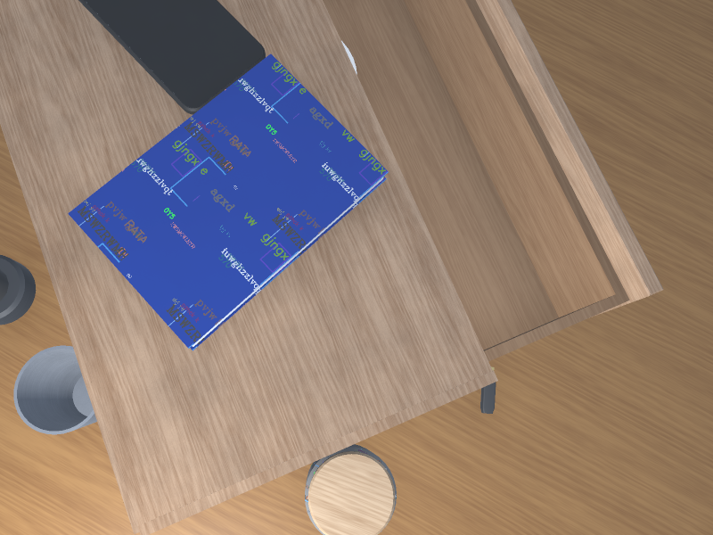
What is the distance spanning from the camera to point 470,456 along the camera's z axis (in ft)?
2.307

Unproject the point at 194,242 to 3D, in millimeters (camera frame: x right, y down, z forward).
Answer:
(-104, -16, 407)

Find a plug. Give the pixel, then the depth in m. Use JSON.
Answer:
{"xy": [487, 398], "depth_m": 0.707}

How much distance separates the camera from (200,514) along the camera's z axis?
0.672m

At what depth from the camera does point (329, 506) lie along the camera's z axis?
0.575 metres

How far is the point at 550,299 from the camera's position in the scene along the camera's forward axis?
0.581 meters

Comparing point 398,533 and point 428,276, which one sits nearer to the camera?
point 428,276

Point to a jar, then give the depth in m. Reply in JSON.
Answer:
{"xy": [350, 493], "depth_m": 0.579}

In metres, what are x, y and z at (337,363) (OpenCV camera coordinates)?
(-0.012, 0.062, 0.409)

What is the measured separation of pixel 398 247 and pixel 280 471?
16.4 cm

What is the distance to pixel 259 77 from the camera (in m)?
0.437

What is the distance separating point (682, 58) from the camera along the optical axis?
0.838m

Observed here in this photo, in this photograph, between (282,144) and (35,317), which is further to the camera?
(35,317)

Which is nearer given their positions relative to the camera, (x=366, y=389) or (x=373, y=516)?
(x=366, y=389)

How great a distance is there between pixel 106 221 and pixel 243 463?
17.7 centimetres

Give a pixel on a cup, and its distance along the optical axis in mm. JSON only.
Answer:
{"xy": [53, 392], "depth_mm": 649}

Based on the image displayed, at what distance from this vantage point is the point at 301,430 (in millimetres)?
398

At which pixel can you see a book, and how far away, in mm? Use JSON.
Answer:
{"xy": [229, 200], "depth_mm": 415}

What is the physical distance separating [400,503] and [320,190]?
16.30 inches

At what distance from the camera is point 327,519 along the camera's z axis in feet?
1.878

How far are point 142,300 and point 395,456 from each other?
38.9cm
